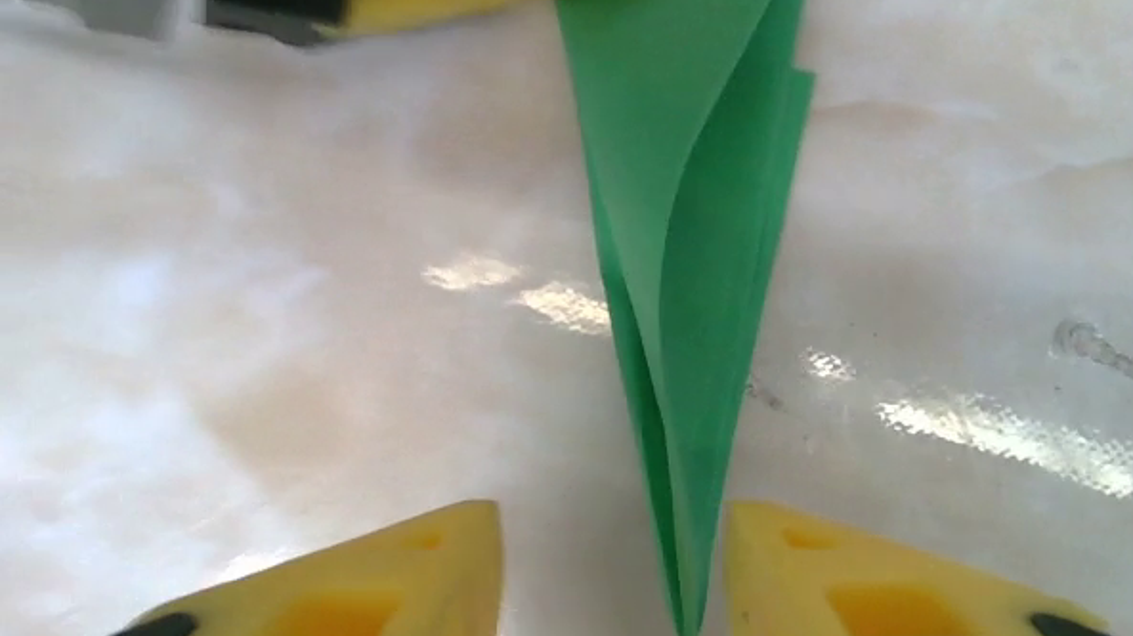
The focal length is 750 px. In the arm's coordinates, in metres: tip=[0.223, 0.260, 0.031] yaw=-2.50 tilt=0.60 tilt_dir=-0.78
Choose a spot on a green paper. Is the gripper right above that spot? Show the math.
Green paper: at (694, 100)
Spot straight below the gripper: (632, 495)
Error right in the image ≈ 0.011 m
Error up in the image ≈ 0.064 m
Image right, in the arm's axes = (cos(yaw), sin(yaw)) = (cos(-2.50), sin(-2.50)) = (-0.801, -0.598)
Image up, in the arm's axes = (-sin(yaw), cos(yaw)) = (0.598, -0.801)
Move = error right × image right + error up × image up = 0.011 × (-0.801, -0.598) + 0.064 × (0.598, -0.801) = (0.029, -0.058) m
New position = tip + move = (0.223, 0.260) + (0.029, -0.058) = (0.252, 0.202) m
Length of the move = √(0.029² + (-0.058)²) = 0.065 m
Lined up (within 0.02 m)? 0.065 ≥ 0.02, so no
